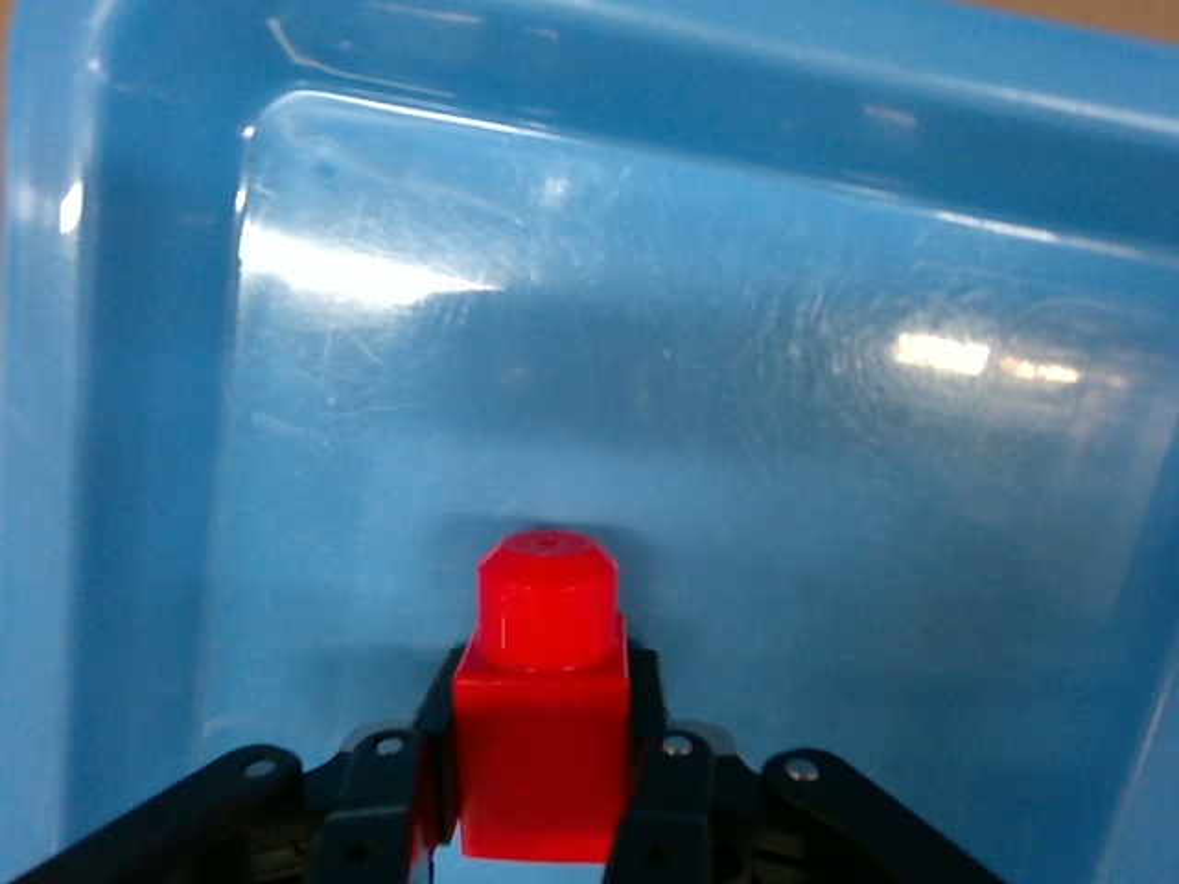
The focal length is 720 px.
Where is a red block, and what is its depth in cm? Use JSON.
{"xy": [542, 682], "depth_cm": 12.9}
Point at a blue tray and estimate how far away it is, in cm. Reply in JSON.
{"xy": [780, 295], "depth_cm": 14.9}
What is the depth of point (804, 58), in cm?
11.2
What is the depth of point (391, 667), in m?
0.162
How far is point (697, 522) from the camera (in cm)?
15.8
